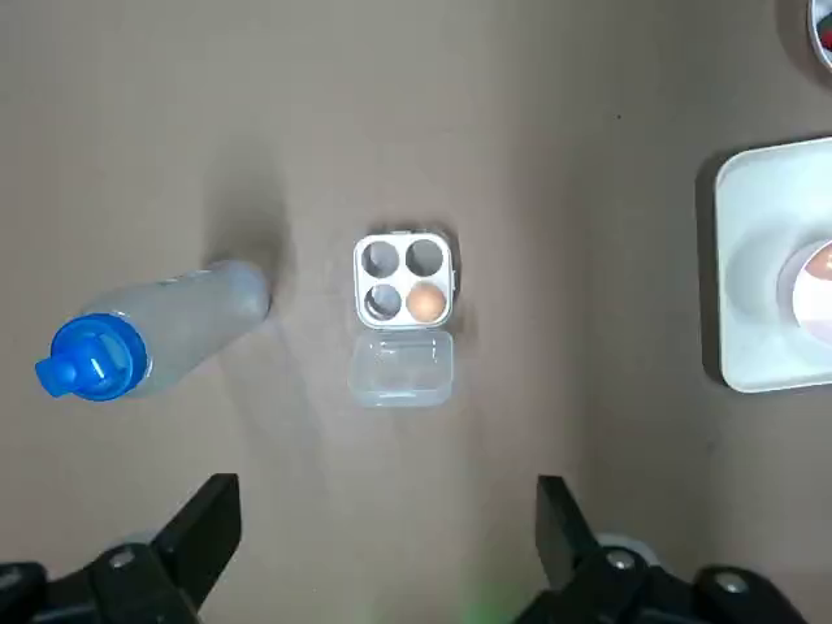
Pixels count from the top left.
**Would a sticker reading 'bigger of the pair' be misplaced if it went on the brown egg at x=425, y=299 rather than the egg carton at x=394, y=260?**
yes

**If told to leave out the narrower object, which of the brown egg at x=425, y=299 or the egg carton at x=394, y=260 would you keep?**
the egg carton

